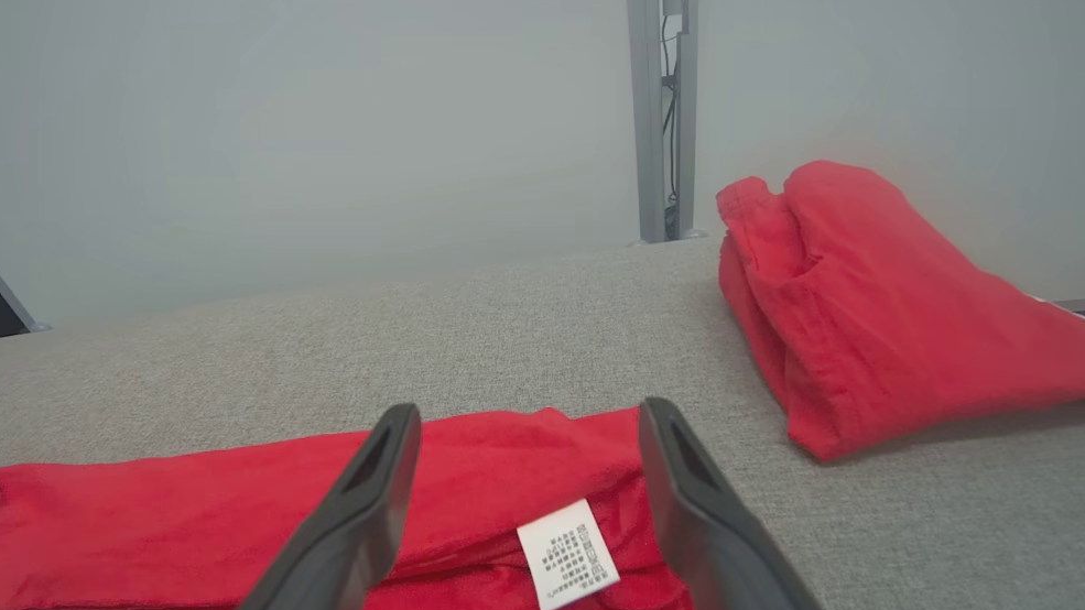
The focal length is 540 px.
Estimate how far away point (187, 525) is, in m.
0.221
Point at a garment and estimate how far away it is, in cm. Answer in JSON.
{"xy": [84, 565], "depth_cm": 20.4}
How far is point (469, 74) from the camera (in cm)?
61.3
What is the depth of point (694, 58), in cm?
59.6
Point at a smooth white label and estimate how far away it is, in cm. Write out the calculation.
Position in the image: (563, 546)
Edge pixels: (545, 515), (582, 596)
Span in the image = √((582 - 545)² + (596 - 515)²) = 89 px
Actual span ≈ 2.9 cm
Depth = focal length × actual span / span in the image = 540 × 2.9 / 89 = 17.6 cm
